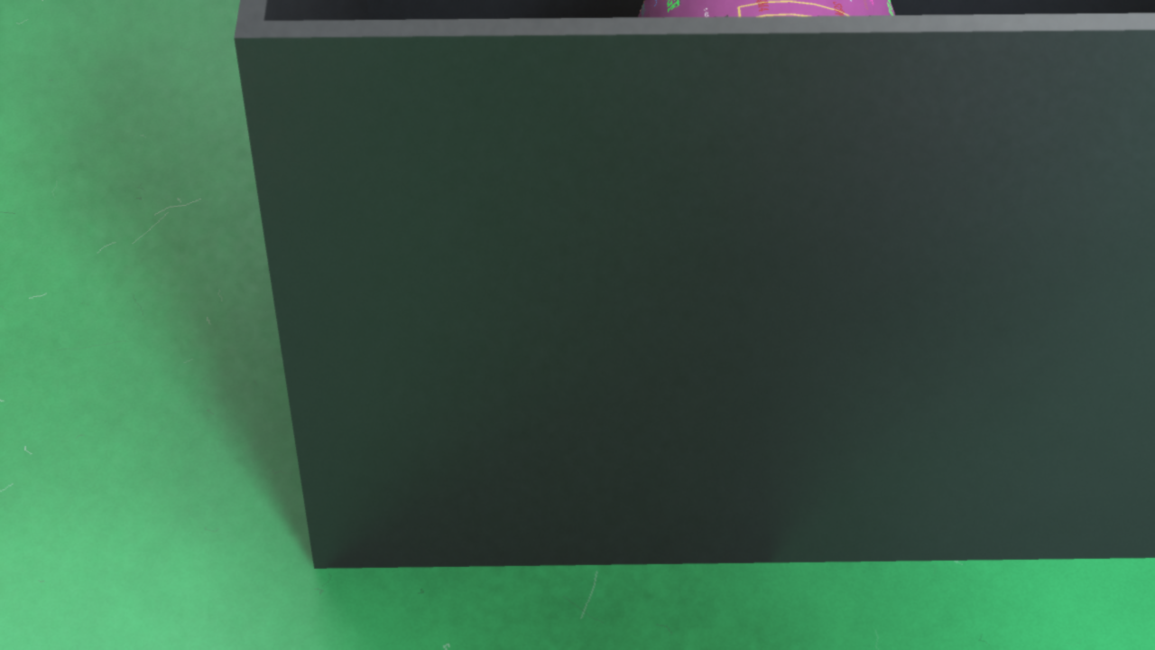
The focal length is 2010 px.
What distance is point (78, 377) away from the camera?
21.98 inches

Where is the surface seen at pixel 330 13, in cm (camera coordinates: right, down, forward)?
(-6.4, -8.0, 51.7)

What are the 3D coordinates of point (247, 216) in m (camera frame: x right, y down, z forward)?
(-0.099, -0.033, 0.604)

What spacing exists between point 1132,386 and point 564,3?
9.32 inches

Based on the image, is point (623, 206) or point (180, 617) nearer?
point (623, 206)

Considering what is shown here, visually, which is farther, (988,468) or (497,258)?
(988,468)

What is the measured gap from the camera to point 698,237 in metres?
0.431

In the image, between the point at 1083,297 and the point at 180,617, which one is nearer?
the point at 1083,297

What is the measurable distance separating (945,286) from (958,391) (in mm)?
35

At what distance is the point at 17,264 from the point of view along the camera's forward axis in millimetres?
590

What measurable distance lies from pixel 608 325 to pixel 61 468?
0.172 meters

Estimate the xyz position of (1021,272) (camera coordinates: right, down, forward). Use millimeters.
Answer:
(97, -12, 440)

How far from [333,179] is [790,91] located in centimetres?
9.6

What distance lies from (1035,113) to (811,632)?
6.08 inches

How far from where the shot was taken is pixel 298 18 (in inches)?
17.68

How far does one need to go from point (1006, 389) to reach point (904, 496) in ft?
0.143

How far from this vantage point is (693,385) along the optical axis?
465 mm

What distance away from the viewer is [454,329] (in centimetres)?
45.0

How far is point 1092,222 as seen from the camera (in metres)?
0.430

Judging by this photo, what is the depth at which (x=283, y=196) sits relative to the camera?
420 millimetres

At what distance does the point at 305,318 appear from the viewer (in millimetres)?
447
